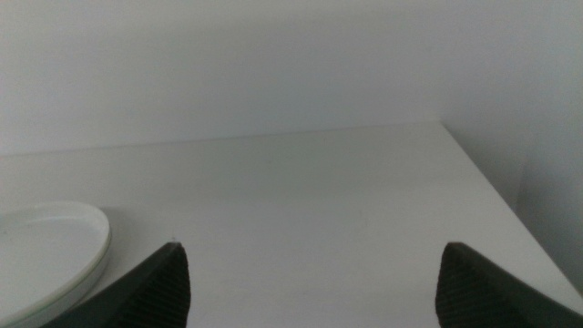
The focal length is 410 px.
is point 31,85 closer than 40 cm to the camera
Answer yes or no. No.
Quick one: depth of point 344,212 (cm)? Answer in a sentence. Judging by eye, point 344,212 is 44.4 cm from the camera.
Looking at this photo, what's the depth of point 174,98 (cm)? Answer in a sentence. Judging by eye, point 174,98 is 62.3 cm from the camera.
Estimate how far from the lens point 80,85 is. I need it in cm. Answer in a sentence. From where the picture was taken, point 80,85 is about 61.3 cm away.
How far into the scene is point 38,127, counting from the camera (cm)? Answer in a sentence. From the lens, point 38,127 is about 64.7 cm away.
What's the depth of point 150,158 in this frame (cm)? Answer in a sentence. Judging by eye, point 150,158 is 58.7 cm from the camera.
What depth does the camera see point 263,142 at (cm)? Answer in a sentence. Looking through the camera, point 263,142 is about 61.2 cm away.
